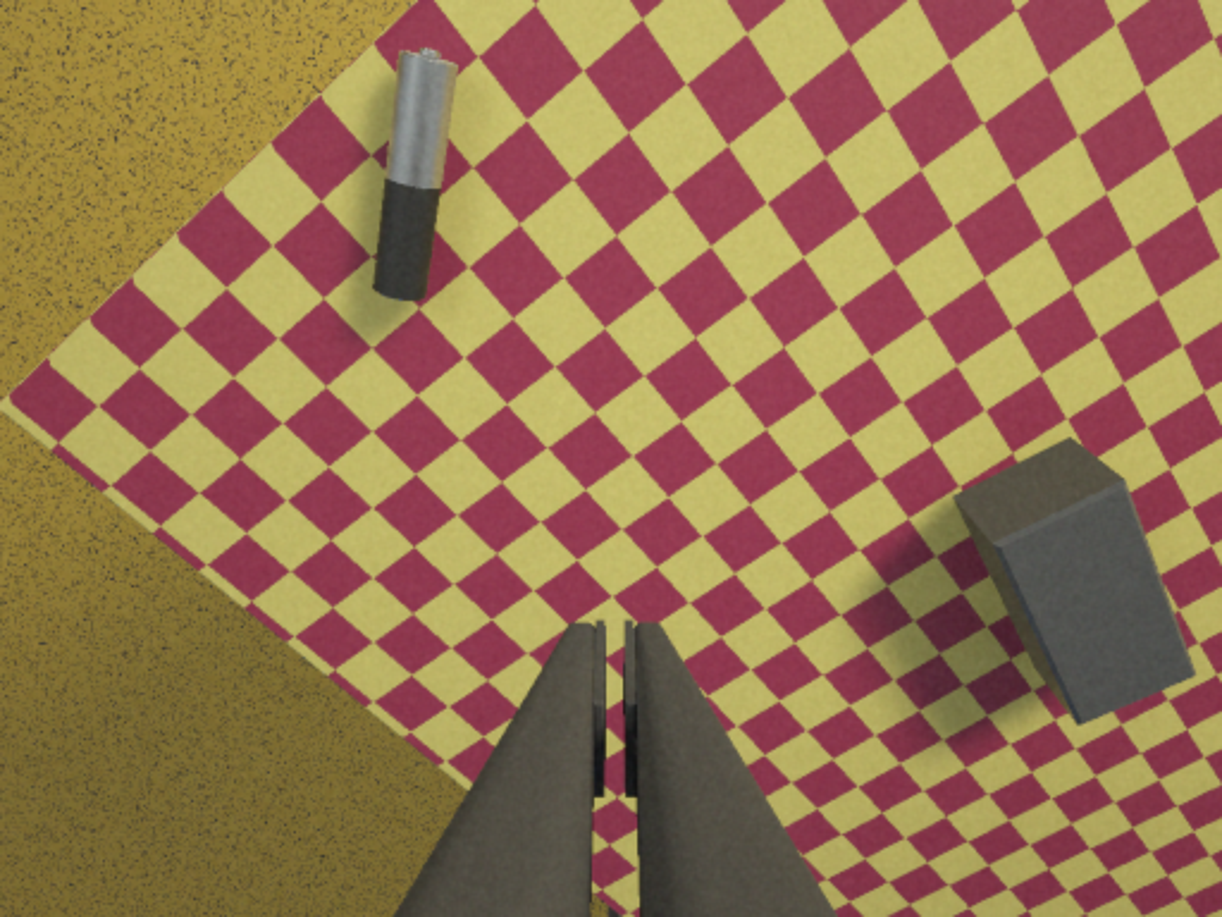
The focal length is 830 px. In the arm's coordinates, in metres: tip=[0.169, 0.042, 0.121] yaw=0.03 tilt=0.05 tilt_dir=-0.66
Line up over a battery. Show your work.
Battery: pixel (414, 173)
Spot straight below the gripper: (599, 405)
Offset right in the image ≈ -0.034 m
Offset up in the image ≈ 0.051 m
Image right, in the arm's axes = (cos(yaw), sin(yaw)) = (cos(0.03), sin(0.03)) = (1.000, 0.030)
Image up, in the arm's axes = (-sin(yaw), cos(yaw)) = (-0.030, 1.000)
Move = offset right × image right + offset up × image up = -0.034 × (1.000, 0.030) + 0.051 × (-0.030, 1.000) = (-0.036, 0.050) m
New position = tip + move = (0.169, 0.042) + (-0.036, 0.050) = (0.133, 0.092) m
Distance to move = √((-0.036)² + 0.050²) = 0.062 m
Lined up already (within 0.02 m)? 0.062 ≥ 0.02, so no
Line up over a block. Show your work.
Block: pixel (1077, 579)
Spot straight below the gripper: (599, 405)
Offset right in the image ≈ 0.103 m
Offset up in the image ≈ -0.034 m
Image right, in the arm's axes = (cos(yaw), sin(yaw)) = (cos(0.03), sin(0.03)) = (1.000, 0.030)
Image up, in the arm's axes = (-sin(yaw), cos(yaw)) = (-0.030, 1.000)
Move = offset right × image right + offset up × image up = 0.103 × (1.000, 0.030) + (-0.034) × (-0.030, 1.000) = (0.104, -0.031) m
New position = tip + move = (0.169, 0.042) + (0.104, -0.031) = (0.273, 0.011) m
Distance to move = √(0.104² + (-0.031)²) = 0.109 m
Lined up already (within 0.02 m)? 0.109 ≥ 0.02, so no
